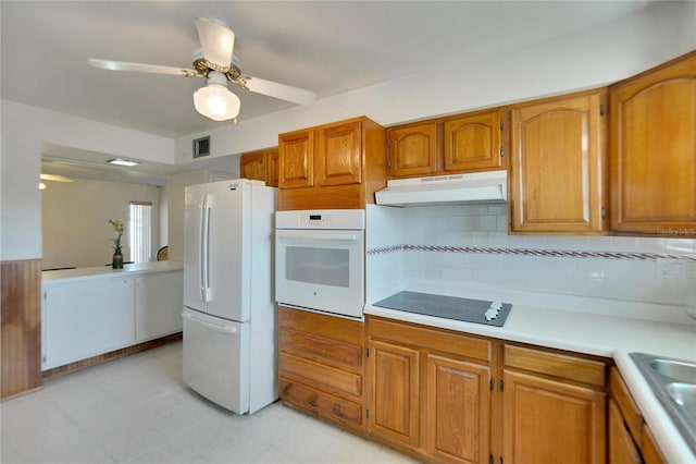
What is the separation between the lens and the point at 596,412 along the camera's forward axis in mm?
1351

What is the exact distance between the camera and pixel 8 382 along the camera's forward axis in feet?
8.21

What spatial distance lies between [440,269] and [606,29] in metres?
1.64

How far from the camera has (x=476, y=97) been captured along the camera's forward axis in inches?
74.7

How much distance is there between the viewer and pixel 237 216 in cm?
226

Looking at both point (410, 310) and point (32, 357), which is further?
point (32, 357)

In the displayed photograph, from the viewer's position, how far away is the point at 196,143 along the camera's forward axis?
3.36m

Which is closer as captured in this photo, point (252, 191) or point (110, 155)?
point (252, 191)

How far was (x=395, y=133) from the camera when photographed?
2.22 meters

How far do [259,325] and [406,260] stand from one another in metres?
1.25

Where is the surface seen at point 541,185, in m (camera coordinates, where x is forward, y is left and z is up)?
(1.75, -1.09, 0.26)

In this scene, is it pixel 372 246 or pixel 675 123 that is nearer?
pixel 675 123

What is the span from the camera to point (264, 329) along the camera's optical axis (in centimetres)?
241

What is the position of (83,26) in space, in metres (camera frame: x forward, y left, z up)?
(1.61, 1.38, 1.07)

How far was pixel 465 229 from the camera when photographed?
225cm

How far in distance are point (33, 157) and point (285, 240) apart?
7.58 ft

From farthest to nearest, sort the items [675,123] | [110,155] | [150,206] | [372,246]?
1. [150,206]
2. [110,155]
3. [372,246]
4. [675,123]

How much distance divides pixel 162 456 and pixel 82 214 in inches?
232

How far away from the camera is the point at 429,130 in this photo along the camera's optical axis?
2.09 meters

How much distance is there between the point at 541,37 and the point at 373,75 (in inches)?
38.9

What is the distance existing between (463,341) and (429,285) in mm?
729

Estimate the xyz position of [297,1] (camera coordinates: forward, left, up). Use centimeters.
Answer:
(143, 23, 107)

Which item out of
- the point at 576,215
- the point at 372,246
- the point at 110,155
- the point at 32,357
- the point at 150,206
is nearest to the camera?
the point at 576,215
